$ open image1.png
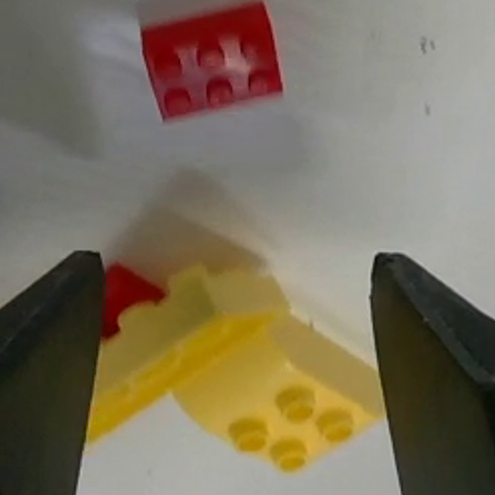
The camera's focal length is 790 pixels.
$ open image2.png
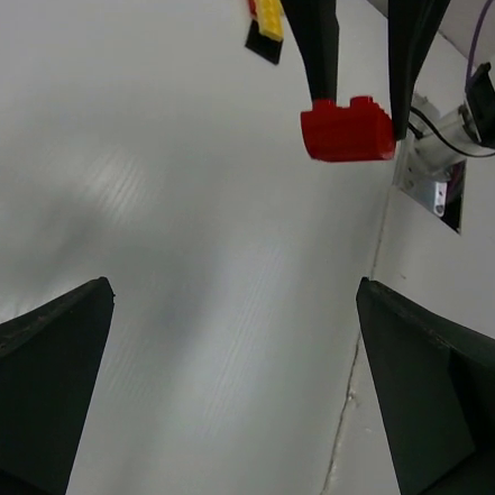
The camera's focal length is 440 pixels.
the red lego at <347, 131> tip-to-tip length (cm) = 4
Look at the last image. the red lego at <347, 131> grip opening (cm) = 2
